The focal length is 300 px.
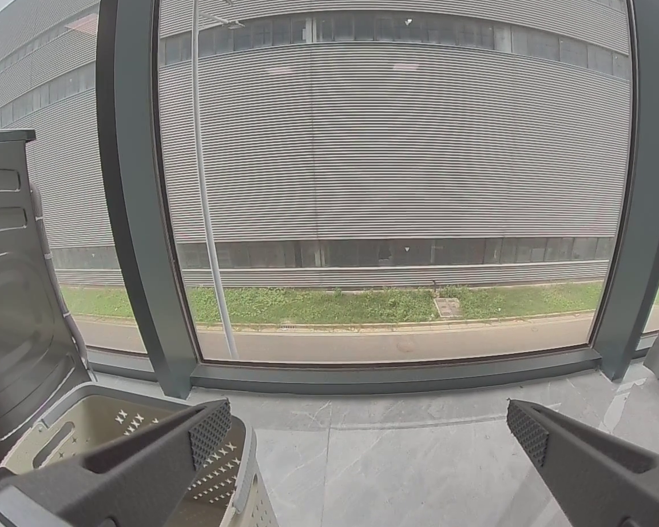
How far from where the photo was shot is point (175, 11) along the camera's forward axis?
59.3 cm

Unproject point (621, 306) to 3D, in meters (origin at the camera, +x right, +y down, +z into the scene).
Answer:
(0.936, 0.149, 0.688)

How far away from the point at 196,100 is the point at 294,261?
0.502m

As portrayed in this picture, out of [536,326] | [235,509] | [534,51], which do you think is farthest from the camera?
[536,326]

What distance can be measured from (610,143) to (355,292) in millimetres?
903

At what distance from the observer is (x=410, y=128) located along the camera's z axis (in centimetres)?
66.9

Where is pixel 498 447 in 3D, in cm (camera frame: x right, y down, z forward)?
(41.8, 47.8, 61.2)

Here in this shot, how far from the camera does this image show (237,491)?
283 millimetres

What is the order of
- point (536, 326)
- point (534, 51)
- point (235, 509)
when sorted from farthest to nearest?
point (536, 326) > point (534, 51) > point (235, 509)

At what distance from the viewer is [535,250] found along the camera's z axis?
750 mm

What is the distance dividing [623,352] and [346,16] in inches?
50.47

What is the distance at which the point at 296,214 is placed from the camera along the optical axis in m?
0.771

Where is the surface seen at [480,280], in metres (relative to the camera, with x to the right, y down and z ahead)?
(0.439, 0.052, 0.797)

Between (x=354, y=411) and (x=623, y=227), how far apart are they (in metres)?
1.025

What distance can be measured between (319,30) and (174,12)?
1.337ft

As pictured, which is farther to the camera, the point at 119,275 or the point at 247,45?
the point at 119,275

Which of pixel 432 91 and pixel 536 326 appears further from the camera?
pixel 536 326

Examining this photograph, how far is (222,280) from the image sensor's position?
859mm

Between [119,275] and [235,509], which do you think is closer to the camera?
[235,509]

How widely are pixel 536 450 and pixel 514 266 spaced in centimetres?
84.2

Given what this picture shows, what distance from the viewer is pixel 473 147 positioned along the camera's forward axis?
669 millimetres

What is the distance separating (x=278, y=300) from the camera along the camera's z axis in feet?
2.845

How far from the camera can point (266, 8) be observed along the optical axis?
583 mm
